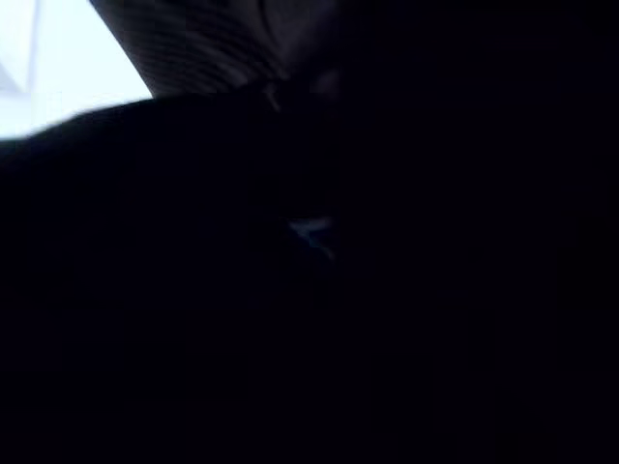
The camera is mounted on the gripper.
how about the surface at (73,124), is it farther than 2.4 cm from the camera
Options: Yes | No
Yes

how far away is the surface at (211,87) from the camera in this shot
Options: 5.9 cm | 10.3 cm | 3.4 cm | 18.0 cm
10.3 cm

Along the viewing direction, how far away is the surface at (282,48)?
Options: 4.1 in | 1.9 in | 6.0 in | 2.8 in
2.8 in

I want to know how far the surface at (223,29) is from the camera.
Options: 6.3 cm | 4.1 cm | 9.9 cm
9.9 cm

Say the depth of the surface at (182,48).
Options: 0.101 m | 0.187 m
0.101 m

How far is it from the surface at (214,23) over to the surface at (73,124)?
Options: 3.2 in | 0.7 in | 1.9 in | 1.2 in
3.2 in

